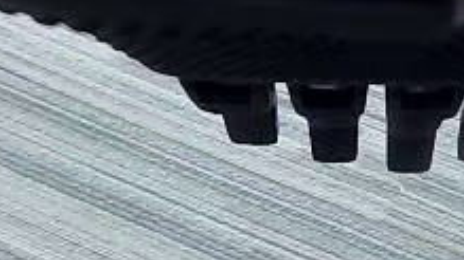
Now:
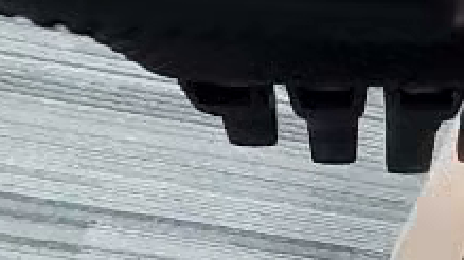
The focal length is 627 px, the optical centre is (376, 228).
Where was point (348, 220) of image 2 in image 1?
out of view
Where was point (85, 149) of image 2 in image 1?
out of view
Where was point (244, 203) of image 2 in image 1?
out of view
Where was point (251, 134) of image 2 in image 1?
on the gripper
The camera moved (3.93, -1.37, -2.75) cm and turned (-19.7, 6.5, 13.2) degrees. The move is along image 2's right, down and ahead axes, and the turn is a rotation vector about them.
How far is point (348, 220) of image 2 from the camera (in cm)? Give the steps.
Same point in image 1: out of view, so can't triangulate
Estimated depth ≈ 59.7 cm
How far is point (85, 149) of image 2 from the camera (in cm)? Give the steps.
Same point in image 1: out of view, so can't triangulate
Estimated depth ≈ 58.4 cm
